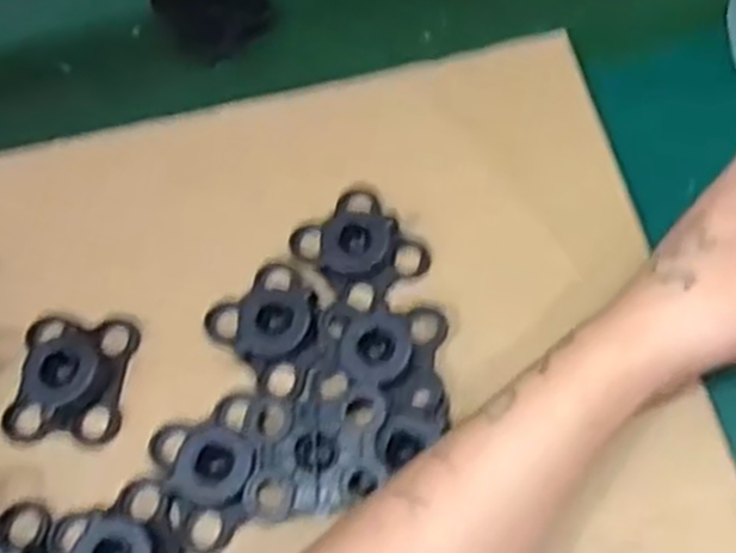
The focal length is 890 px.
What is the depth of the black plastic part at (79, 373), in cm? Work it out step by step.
Edges: (2, 413), (122, 413)
Real span ≈ 5.4 cm
Apparent span = 122 − 2 = 120 px
Distance from the camera = focal length × real span / apparent span = 890 × 5.4 / 120 = 40.0 cm
